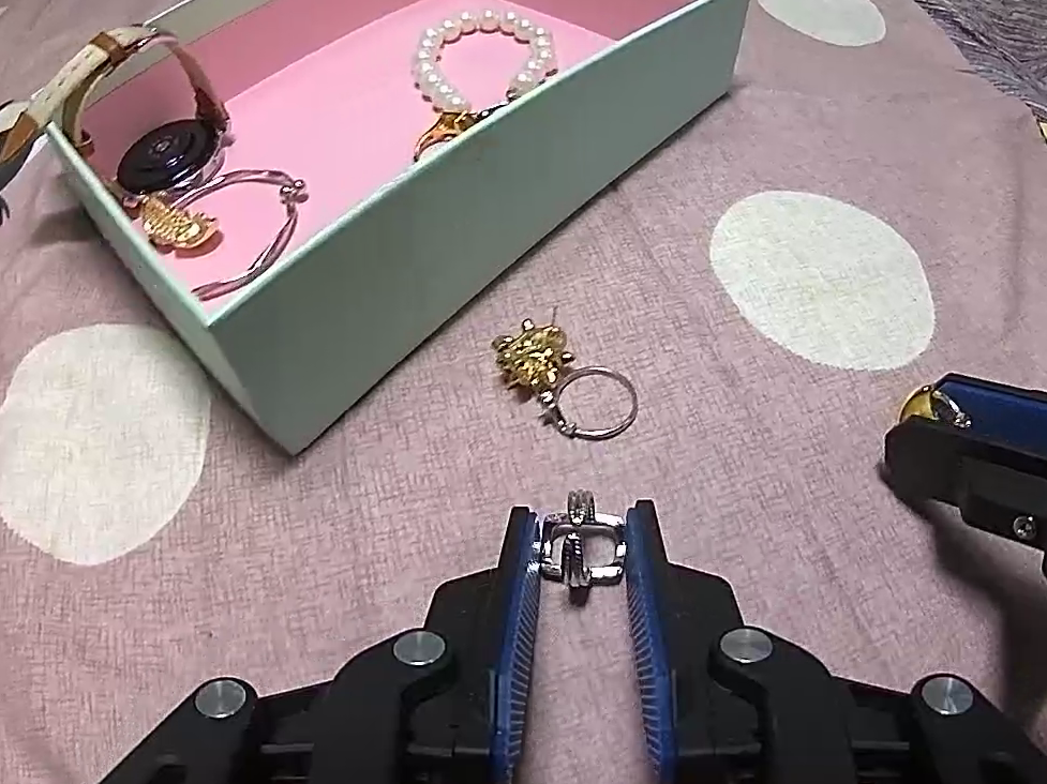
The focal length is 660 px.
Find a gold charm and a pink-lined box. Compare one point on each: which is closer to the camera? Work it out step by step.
Gold charm: at (534, 361), depth: about 15.0 cm
Pink-lined box: at (308, 42), depth: about 22.9 cm
Comparison: 15.0 < 22.9
Closer: gold charm
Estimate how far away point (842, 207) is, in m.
0.20
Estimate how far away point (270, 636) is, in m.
0.11
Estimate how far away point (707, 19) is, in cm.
18.3
